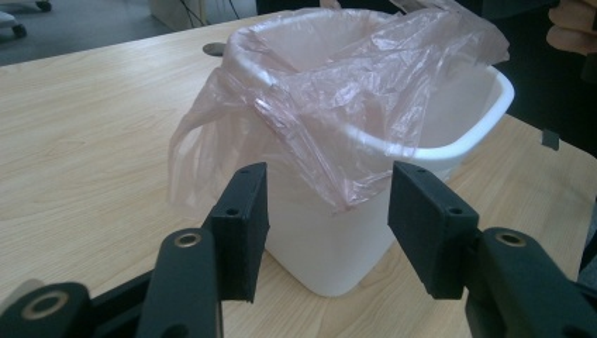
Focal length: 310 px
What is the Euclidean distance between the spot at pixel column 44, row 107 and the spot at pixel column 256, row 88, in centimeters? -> My estimate is 32.2cm.
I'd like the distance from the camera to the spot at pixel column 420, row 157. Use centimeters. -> The camera is 11.6cm from the spot at pixel column 420, row 157.
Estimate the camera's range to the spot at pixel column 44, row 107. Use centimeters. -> Roughly 32.8cm from the viewpoint.
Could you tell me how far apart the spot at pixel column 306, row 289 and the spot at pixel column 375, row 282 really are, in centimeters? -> It comes to 5.6cm.
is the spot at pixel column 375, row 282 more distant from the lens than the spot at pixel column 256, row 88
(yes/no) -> Yes
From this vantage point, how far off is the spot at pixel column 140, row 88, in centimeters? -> 37.9cm.
